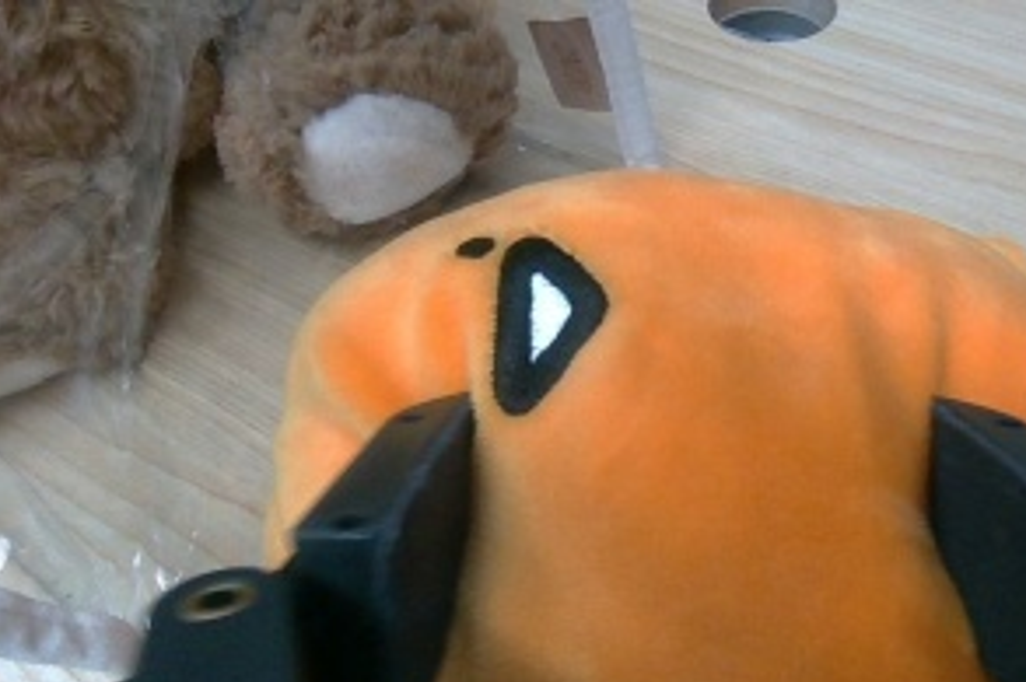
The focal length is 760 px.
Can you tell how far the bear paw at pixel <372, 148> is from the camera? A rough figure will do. ~20cm
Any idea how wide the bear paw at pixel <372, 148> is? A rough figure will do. ~4cm
